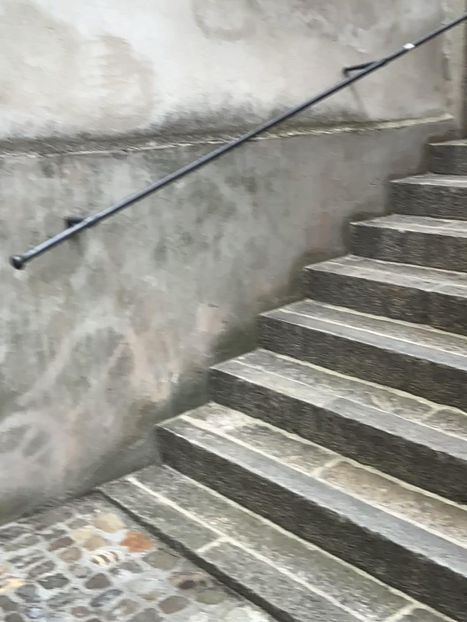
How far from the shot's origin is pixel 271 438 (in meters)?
2.90

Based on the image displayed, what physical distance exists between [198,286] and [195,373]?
0.37m

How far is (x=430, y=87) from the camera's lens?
162 inches

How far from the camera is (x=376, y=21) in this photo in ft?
12.6

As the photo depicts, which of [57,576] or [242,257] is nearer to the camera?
[57,576]

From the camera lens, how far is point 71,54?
2.82m

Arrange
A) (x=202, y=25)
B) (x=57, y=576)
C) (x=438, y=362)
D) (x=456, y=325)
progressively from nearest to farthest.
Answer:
(x=57, y=576) < (x=438, y=362) < (x=456, y=325) < (x=202, y=25)

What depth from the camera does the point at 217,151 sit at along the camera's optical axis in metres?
3.25

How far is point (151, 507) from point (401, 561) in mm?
941

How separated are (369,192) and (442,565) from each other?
213 cm

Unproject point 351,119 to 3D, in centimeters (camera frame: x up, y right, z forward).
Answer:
(93, 57, 377)

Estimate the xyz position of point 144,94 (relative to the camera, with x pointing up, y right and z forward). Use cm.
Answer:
(87, -36, 305)

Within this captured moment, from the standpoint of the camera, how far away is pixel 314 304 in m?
3.36

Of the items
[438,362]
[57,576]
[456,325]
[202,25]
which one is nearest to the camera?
[57,576]

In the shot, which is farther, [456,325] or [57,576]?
[456,325]

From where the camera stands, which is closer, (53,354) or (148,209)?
(53,354)

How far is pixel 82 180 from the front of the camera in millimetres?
2864

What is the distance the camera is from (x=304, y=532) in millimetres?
2528

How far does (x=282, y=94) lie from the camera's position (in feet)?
11.5

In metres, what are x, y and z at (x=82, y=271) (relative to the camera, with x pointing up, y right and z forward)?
(0.15, -0.57, 2.90)

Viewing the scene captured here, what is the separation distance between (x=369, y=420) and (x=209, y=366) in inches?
33.3

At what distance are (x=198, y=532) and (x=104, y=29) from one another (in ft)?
6.18

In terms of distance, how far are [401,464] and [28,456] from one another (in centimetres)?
132
